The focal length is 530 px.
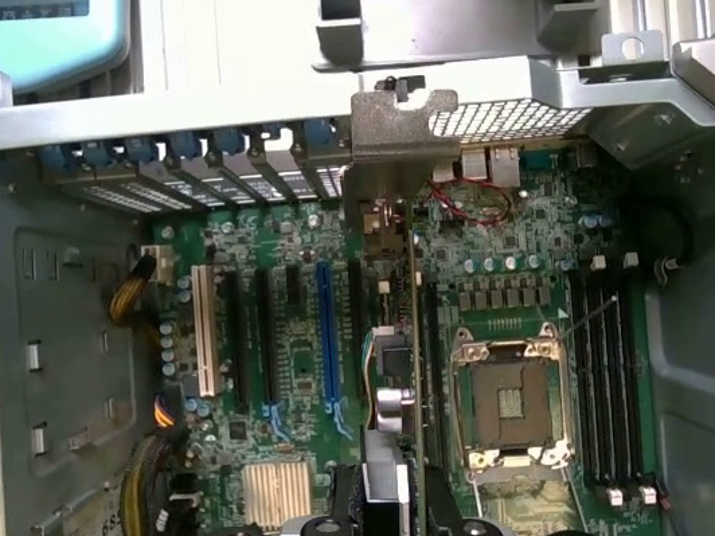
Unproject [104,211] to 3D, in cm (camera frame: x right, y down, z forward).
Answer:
(-15.1, -3.3, 31.1)

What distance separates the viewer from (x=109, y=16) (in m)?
0.349

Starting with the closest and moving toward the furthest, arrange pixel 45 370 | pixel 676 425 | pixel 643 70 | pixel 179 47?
pixel 643 70, pixel 45 370, pixel 676 425, pixel 179 47

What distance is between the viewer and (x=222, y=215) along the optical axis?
0.360 m

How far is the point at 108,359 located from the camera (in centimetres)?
30.2

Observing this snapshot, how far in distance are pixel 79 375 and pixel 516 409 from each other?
263 millimetres

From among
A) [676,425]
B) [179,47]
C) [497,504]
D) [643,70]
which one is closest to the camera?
[643,70]

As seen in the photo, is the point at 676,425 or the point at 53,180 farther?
the point at 676,425

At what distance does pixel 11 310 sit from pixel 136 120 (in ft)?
0.332

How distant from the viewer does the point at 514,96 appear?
0.666ft

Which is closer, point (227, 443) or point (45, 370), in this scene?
point (45, 370)

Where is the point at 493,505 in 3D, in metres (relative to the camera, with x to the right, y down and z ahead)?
(0.089, 0.156, 0.342)

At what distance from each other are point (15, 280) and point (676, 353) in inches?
14.18

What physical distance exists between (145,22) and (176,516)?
13.88 inches

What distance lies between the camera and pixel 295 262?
35.7cm

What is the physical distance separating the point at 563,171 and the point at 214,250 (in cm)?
23.9

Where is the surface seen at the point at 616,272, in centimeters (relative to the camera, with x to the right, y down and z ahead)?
(16.5, 0.3, 33.9)

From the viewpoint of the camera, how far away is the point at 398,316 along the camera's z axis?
1.142 ft

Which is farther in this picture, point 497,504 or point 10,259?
point 497,504

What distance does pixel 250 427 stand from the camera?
1.151 feet

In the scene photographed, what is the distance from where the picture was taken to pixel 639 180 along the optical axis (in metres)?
0.340

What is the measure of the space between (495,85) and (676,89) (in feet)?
0.254

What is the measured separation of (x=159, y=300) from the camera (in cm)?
35.8
